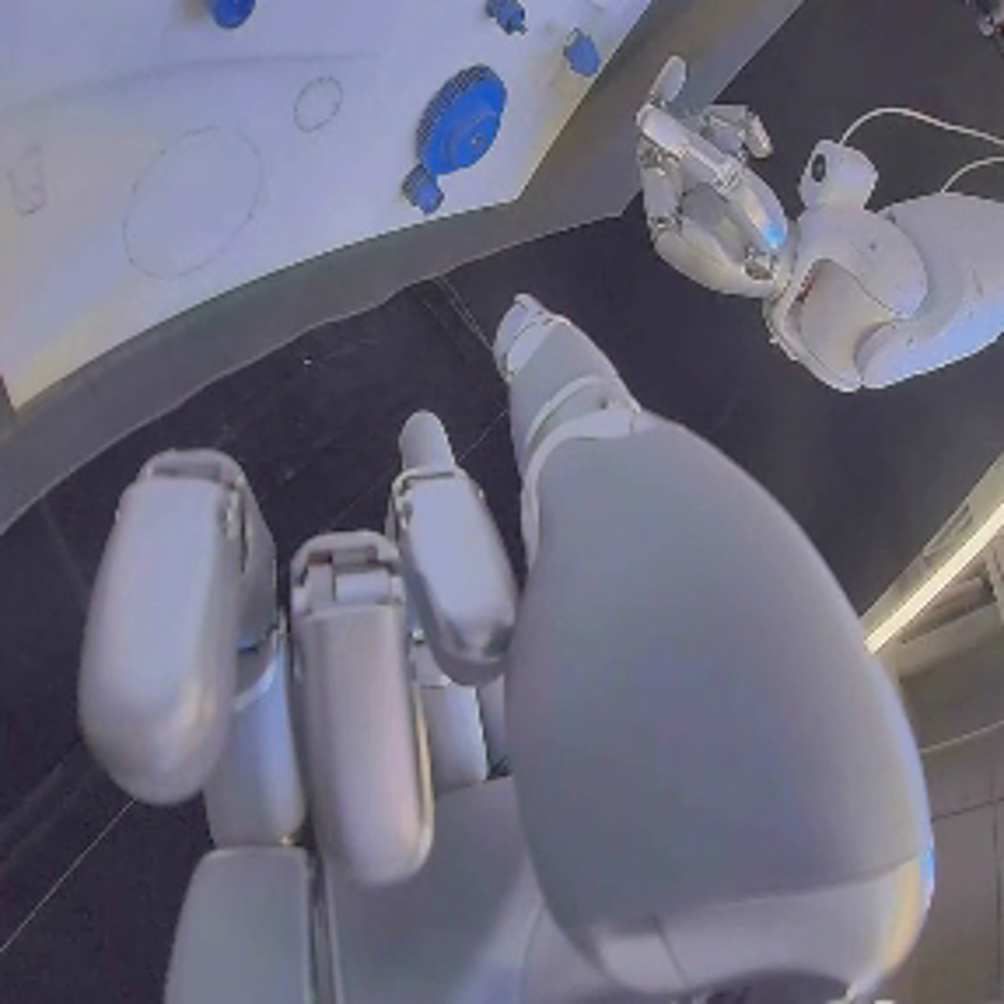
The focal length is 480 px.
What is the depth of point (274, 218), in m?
0.20
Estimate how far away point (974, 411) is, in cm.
97.8
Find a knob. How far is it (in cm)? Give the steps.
Location: (463, 120)
Endpoints: (418, 167), (503, 82)
Size in pixels = √((503 - 418)² + (167 - 82)²) = 120 px
Physical size ≈ 6.4 cm
Distance from the camera = focal length × physical size / size in pixels = 480 × 6.4 / 120 = 25.6 cm
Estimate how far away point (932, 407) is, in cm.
99.2
